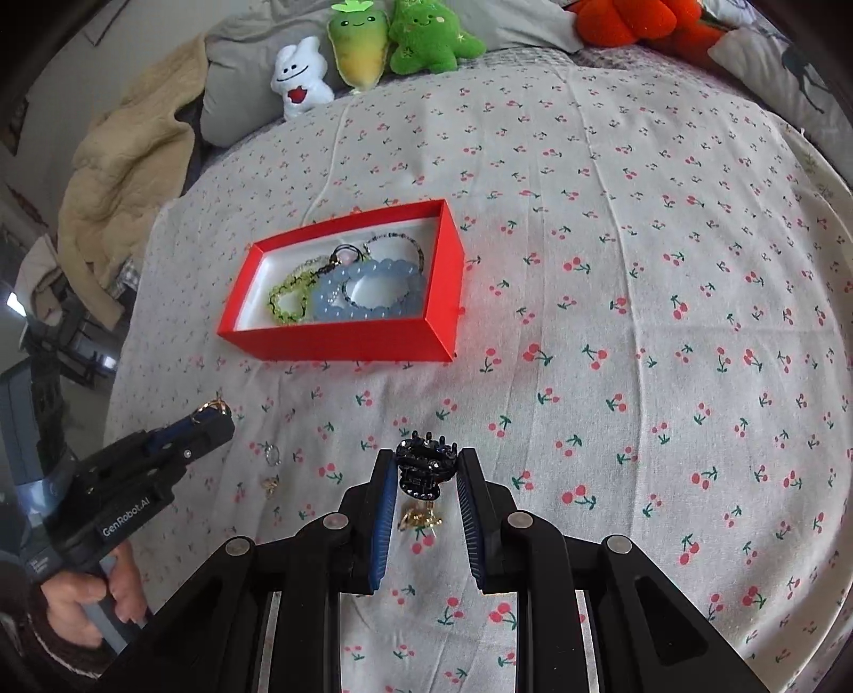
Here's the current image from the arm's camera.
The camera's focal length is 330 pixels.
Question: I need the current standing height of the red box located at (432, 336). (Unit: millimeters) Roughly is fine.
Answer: 49

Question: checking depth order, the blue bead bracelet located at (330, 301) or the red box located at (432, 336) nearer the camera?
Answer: red box

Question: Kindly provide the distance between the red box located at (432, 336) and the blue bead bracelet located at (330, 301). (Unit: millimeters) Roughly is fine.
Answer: 79

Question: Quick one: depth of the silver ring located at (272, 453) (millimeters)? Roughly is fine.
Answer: 225

